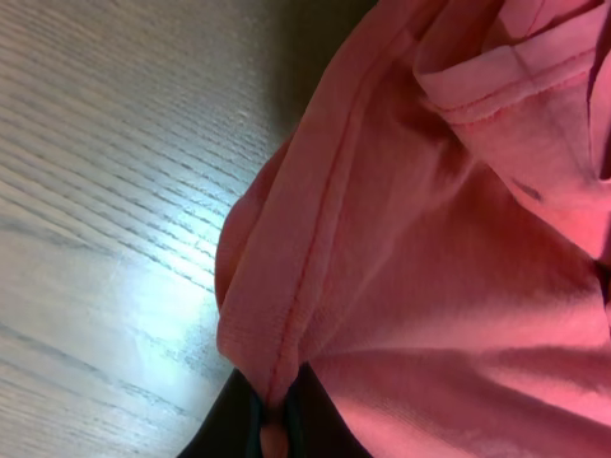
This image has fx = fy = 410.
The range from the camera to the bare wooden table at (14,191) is 0.175 m.
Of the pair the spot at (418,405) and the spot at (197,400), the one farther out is the spot at (197,400).
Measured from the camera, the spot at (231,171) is 0.178 m away.
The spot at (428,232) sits 0.167 m from the camera.
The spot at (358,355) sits 0.167 m from the camera.
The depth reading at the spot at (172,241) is 0.187 m.
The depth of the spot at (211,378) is 0.212 m.
